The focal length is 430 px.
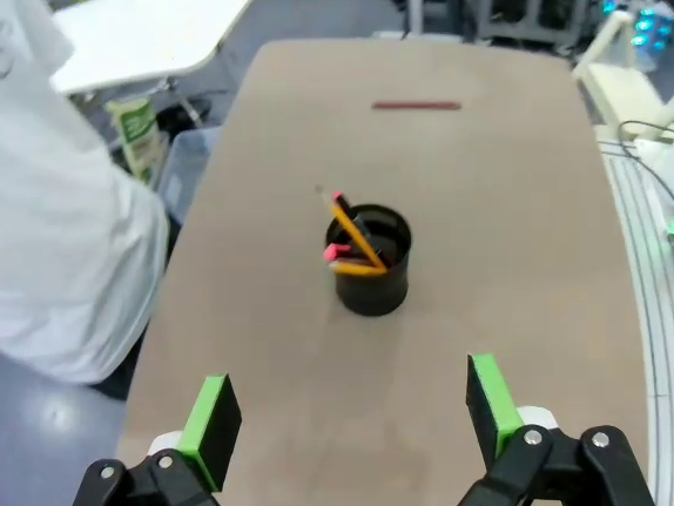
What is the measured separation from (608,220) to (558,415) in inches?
11.10

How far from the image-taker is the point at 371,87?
0.671m

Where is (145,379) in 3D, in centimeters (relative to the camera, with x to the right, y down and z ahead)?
(-22.7, 14.9, 45.3)

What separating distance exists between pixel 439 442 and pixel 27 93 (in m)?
0.600

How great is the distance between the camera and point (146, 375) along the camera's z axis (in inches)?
17.95

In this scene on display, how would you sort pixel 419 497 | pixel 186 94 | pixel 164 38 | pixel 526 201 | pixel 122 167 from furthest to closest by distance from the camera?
pixel 186 94, pixel 122 167, pixel 164 38, pixel 526 201, pixel 419 497

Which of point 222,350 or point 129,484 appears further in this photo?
point 222,350

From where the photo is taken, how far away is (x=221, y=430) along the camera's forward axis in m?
0.124

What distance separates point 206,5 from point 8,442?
6.086 ft

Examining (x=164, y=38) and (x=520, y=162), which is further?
(x=164, y=38)

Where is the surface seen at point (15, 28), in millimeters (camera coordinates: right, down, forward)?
(-378, -263, 346)

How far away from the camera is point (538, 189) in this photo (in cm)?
53.8

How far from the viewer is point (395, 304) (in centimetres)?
46.2

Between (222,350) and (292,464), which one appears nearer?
(292,464)

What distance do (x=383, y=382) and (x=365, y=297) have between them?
0.092 m

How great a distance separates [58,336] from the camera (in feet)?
1.611

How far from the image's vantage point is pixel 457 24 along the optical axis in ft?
7.181

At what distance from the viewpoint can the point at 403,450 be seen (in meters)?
0.393

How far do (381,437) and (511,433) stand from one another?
33.4 centimetres

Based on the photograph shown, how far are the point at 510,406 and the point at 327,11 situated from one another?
3.045m

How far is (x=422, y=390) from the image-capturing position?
0.423 m

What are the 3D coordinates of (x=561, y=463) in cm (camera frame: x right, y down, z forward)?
(5.5, 5.2, 8.6)

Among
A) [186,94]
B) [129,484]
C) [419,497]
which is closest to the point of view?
[129,484]
